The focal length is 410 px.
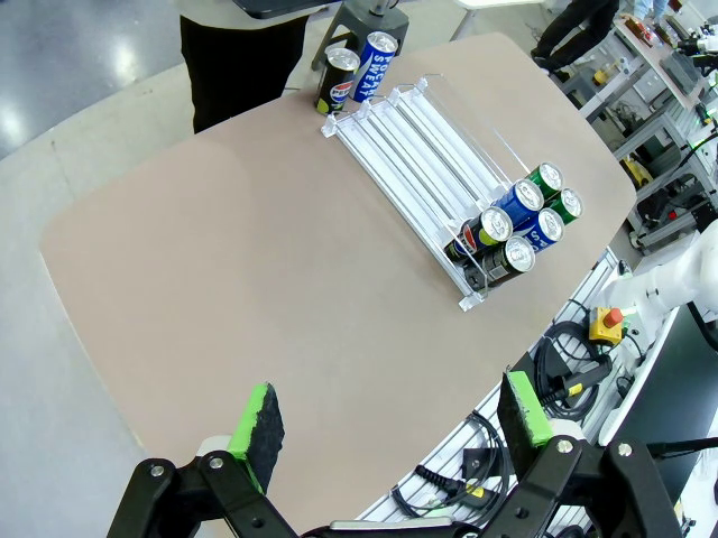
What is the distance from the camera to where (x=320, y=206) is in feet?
1.982

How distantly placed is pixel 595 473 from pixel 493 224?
474mm

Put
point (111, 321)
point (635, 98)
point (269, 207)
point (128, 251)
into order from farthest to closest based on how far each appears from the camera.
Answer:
1. point (635, 98)
2. point (269, 207)
3. point (128, 251)
4. point (111, 321)

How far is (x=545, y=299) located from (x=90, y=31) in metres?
2.409

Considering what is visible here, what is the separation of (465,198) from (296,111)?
32.7 centimetres

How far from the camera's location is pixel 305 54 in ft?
6.179

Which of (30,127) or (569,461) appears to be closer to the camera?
(569,461)

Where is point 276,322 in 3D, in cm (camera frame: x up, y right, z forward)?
(-6.5, -10.9, 53.3)

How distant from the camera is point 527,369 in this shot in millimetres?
781

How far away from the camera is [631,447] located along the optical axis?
0.287ft

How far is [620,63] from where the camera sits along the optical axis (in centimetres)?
162.4

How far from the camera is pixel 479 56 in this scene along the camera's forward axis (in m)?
0.862

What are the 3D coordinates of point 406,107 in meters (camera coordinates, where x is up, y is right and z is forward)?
(0.312, 0.091, 0.714)

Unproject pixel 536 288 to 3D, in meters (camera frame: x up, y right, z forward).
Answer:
(-0.026, 0.320, 0.680)

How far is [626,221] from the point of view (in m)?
2.252

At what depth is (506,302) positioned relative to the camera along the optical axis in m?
0.651

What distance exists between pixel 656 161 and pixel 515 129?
215.6 centimetres

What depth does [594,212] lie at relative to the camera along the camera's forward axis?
803 millimetres

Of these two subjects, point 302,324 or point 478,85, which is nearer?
point 302,324

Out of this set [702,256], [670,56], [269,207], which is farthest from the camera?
[670,56]

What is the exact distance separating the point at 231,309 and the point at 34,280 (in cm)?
120.7

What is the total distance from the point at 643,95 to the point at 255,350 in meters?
4.186

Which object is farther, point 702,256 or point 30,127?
point 30,127
